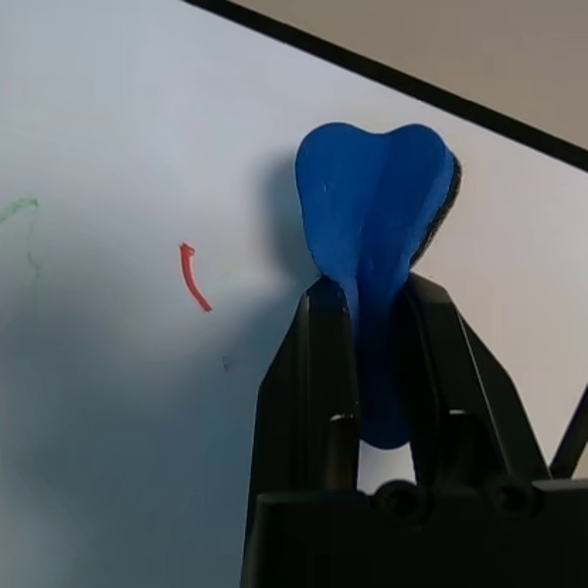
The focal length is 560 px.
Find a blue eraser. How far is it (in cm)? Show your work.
Pixel: (373, 224)
Opposite edges: (377, 133), (377, 447)
Size in the image = 447 − 133 = 314 px
Actual size ≈ 7.9 cm
Depth = focal length × actual size ÷ size in the image = 560 × 7.9 ÷ 314 = 14.1 cm
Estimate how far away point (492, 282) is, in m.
0.179
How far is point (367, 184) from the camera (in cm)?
13.9
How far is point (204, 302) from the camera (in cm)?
18.5
